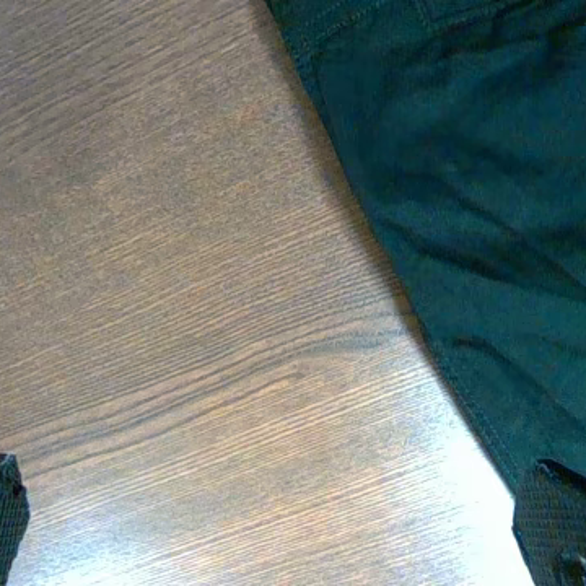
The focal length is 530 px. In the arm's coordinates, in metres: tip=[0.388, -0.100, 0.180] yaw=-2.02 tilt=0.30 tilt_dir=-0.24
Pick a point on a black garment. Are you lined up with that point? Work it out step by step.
Black garment: pixel (562, 131)
Spot straight below the gripper: (295, 309)
Gap right in the picture ≈ 0.124 m
Gap up in the picture ≈ 0.090 m
Picture right, in the arm's axes = (cos(yaw), sin(yaw)) = (cos(-2.02), sin(-2.02)) = (-0.434, -0.901)
Picture up, in the arm's axes = (-sin(yaw), cos(yaw)) = (0.901, -0.434)
Move = gap right × picture right + gap up × picture up = 0.124 × (-0.434, -0.901) + 0.090 × (0.901, -0.434) = (0.027, -0.151) m
Target = tip + move = (0.388, -0.100) + (0.027, -0.151) = (0.415, -0.251) m
Distance to move = √(0.027² + (-0.151)²) = 0.153 m
Lined up (within 0.02 m)? 0.153 ≥ 0.02, so no
